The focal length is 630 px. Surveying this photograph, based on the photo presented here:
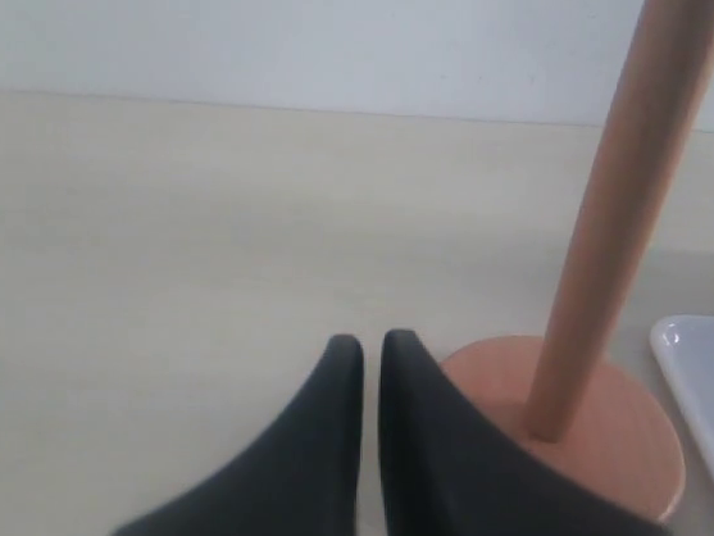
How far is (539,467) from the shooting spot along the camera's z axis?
0.07 m

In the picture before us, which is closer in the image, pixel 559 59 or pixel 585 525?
pixel 585 525

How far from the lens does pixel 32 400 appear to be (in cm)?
35.0

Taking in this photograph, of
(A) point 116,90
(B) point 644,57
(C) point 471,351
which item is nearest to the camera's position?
(B) point 644,57

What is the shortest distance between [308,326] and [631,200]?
0.25 metres

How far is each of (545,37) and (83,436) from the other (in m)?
0.53

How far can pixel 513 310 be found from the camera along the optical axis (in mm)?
418

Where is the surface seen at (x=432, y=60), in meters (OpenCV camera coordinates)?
(0.077, -0.212, 0.637)

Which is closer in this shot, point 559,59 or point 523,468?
point 523,468

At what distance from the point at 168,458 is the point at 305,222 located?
227mm

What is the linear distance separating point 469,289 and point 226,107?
1.253 ft

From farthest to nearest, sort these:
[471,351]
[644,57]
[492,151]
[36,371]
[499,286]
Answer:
[492,151], [499,286], [36,371], [471,351], [644,57]

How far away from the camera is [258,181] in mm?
551

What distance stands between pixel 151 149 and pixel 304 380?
0.33 m

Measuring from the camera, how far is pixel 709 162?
60.5cm

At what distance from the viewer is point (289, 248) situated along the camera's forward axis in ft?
1.54

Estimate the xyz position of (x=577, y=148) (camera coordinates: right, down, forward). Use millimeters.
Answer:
(221, -120, 626)

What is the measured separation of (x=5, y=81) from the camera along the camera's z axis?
0.69 metres

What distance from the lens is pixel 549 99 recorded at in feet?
2.14

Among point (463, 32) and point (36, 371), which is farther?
point (463, 32)

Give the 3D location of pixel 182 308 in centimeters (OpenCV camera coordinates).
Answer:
(-11.2, 2.6, 41.3)

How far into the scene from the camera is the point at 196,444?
0.33 metres

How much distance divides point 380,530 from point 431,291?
17.4 centimetres
